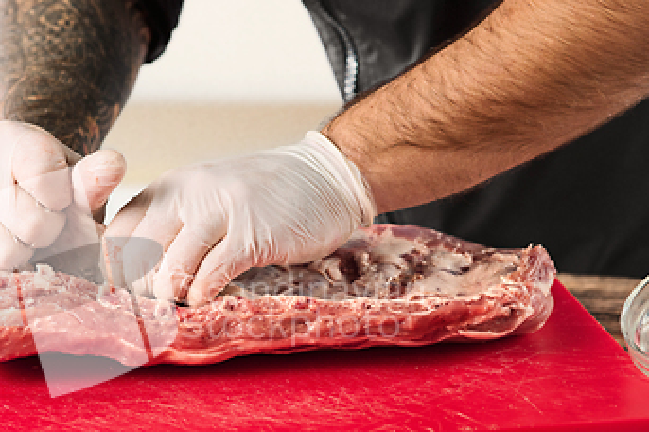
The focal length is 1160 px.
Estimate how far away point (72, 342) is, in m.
0.737
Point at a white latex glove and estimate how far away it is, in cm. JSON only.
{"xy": [245, 216], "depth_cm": 77.0}
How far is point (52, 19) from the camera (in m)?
1.031
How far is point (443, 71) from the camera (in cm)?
82.8
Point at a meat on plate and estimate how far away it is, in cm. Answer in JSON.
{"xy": [265, 306], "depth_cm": 74.9}
